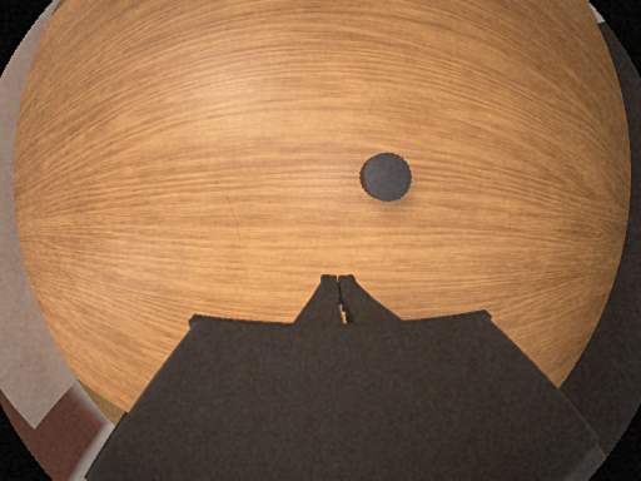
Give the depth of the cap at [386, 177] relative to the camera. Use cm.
14.2 cm
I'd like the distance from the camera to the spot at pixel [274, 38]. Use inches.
5.1 in
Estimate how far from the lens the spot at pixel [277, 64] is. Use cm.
13.8 cm
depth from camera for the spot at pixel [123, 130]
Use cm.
14.7 cm
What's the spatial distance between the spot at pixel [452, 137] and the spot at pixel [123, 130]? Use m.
0.315 m
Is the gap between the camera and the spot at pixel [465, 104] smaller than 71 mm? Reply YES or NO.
NO
